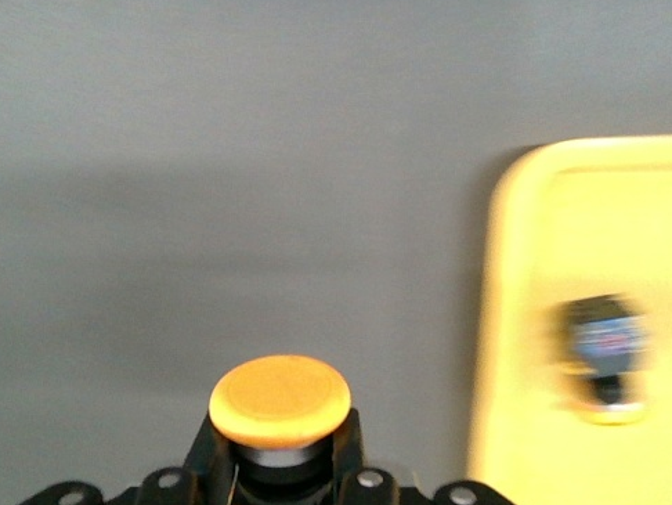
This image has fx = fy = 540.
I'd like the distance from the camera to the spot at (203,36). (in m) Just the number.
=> 0.295
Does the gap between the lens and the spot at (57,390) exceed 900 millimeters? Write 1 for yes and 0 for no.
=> 0
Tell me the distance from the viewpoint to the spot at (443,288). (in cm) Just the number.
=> 34.4
